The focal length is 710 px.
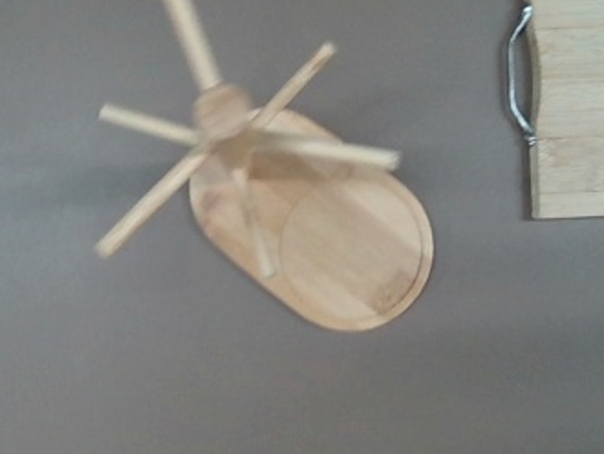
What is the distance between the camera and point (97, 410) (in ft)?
1.937

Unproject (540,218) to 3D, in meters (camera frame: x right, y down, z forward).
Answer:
(0.197, -0.006, 0.605)

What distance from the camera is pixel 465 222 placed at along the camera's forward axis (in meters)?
0.612

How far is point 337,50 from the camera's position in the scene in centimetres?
60.5

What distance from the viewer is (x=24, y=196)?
1.925ft

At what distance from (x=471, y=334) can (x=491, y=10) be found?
0.272 meters

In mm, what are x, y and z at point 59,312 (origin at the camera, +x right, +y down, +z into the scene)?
(-207, 73, 588)

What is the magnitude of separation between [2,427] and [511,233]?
0.466 metres

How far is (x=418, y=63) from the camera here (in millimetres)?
609

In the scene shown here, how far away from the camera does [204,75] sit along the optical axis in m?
0.346

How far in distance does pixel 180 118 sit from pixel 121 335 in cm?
19.1

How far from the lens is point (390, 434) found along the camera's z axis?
60.7cm

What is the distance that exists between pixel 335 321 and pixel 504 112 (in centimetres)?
22.5

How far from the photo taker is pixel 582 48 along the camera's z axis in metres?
0.601

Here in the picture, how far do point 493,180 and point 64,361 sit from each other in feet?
1.295

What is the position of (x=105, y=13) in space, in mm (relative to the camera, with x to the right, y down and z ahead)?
(-165, -178, 592)

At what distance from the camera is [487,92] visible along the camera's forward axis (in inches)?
24.12

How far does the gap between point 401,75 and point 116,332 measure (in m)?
0.324
